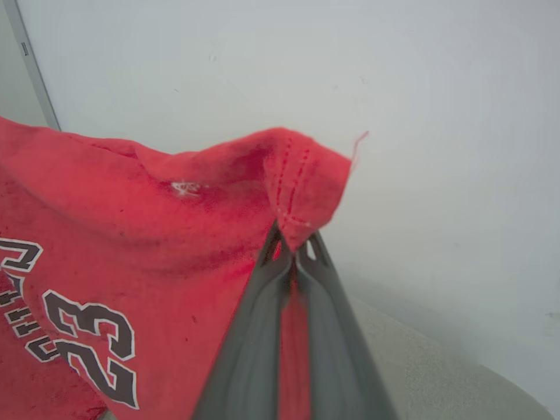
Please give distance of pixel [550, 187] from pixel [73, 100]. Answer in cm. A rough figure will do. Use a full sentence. The actual distance between pixel [550, 187] and pixel [73, 100] is close to 114 centimeters.
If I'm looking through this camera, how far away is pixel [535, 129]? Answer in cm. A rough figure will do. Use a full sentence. Measured from the camera, pixel [535, 129] is 36 centimeters away.
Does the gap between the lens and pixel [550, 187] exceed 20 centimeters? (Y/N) Y
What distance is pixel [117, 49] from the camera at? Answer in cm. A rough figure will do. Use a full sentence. The estimated depth of pixel [117, 49] from the camera is 65 centimeters.
